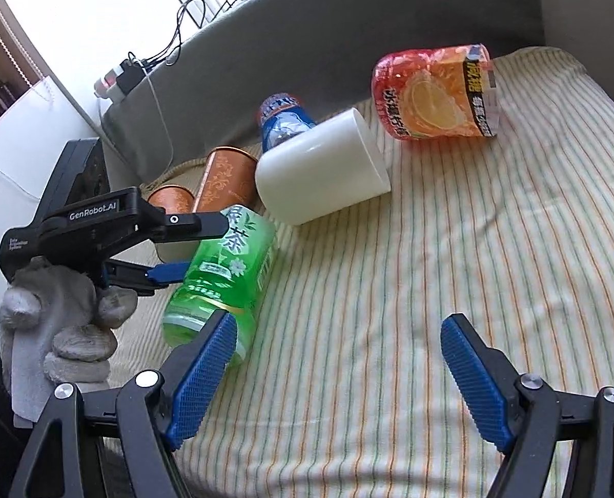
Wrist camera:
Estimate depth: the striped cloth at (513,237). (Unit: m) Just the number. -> 0.167
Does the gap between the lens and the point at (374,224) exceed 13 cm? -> Yep.
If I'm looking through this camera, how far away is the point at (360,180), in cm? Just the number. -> 22.3
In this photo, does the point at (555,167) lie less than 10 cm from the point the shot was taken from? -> Nope.
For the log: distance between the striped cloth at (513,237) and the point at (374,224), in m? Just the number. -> 0.105
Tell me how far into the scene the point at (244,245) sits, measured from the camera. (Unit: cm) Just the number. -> 23.4
